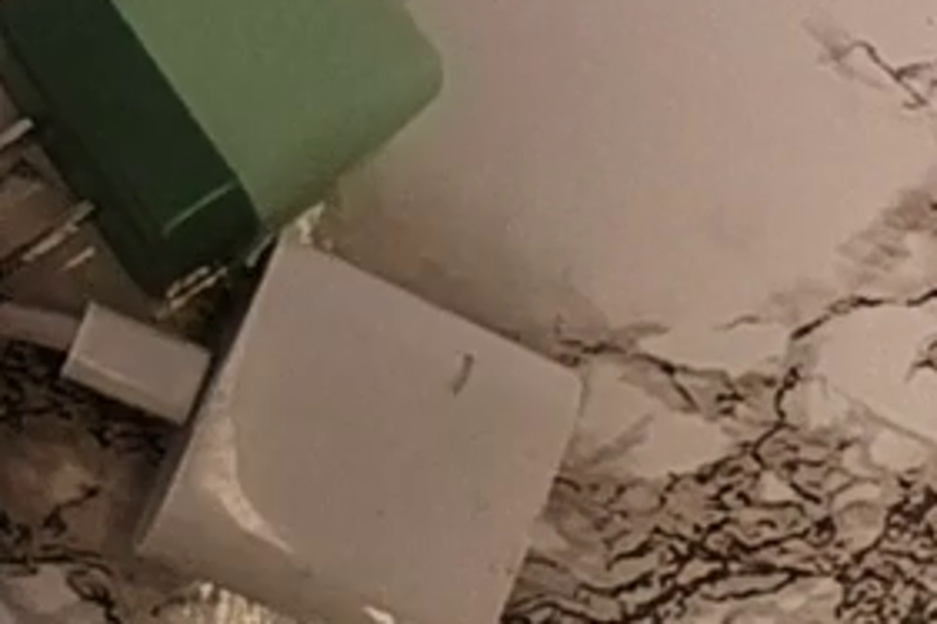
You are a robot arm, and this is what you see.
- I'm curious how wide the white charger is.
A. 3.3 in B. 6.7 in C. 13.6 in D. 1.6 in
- D
